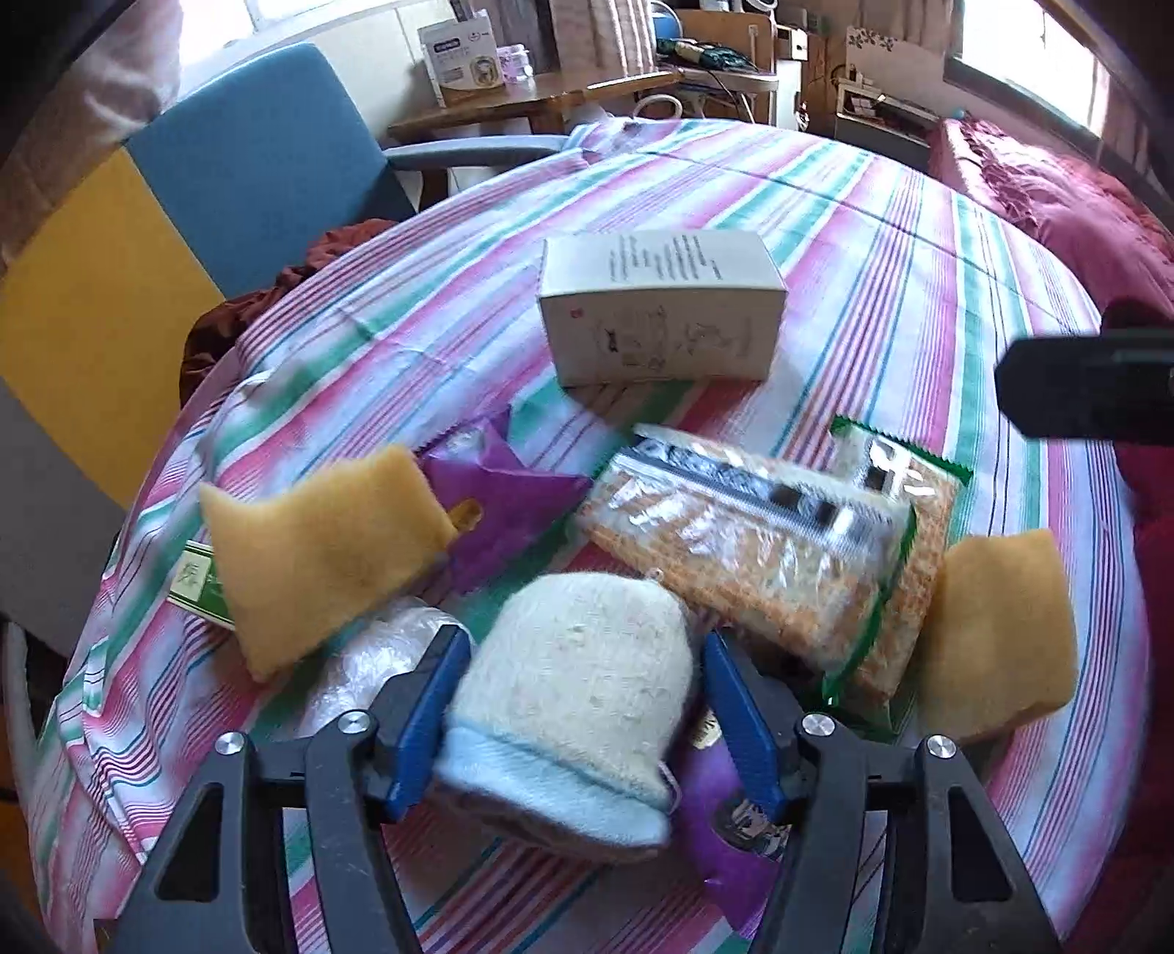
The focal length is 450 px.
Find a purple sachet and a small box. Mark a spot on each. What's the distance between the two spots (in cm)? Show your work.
Purple sachet: at (470, 465), depth ≈ 14.1 cm
Small box: at (633, 306), depth ≈ 15.6 cm
Offset across the image ≈ 8.3 cm
Depth offset = 15.6 − 14.1 = 1.5 cm
Straight-line distance = √(offset across the image² + depth offset²) = √(8.3² + 1.5²) = 8.4 cm
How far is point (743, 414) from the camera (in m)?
0.18
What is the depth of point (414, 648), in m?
0.11
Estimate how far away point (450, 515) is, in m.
0.14
